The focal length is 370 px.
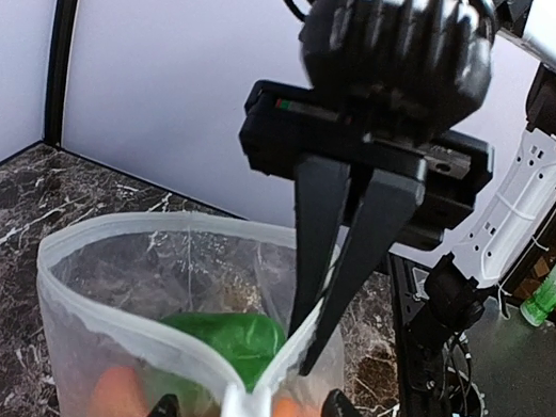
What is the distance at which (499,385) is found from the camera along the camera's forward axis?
1.523 feet

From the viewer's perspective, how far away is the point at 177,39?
56.4 centimetres

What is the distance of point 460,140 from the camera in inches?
4.97

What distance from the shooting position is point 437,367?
1.490 ft

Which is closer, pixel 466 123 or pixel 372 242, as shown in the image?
pixel 372 242

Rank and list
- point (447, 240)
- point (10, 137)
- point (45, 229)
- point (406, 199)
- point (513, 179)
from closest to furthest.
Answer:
point (406, 199)
point (513, 179)
point (45, 229)
point (10, 137)
point (447, 240)

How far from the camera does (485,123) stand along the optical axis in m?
0.55

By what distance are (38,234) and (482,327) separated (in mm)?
742

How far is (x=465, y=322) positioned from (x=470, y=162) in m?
0.37

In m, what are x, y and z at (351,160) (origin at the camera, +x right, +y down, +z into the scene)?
(0.026, -0.017, 0.126)

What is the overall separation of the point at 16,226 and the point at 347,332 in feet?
1.58

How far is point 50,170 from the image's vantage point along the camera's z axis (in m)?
0.54

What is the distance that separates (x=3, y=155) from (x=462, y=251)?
75.9 cm

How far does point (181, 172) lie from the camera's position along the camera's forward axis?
0.67 meters

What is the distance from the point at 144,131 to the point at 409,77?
0.66 m

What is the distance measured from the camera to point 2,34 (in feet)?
1.40

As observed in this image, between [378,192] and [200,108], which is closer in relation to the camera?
[378,192]

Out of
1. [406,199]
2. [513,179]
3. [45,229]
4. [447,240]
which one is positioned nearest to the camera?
[406,199]

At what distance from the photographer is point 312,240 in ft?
0.41

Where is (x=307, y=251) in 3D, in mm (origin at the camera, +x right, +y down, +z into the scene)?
(10, 15, 126)

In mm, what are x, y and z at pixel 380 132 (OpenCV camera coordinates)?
(38, -28, 130)

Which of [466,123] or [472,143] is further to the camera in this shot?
[466,123]

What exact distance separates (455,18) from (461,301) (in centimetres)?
43.3
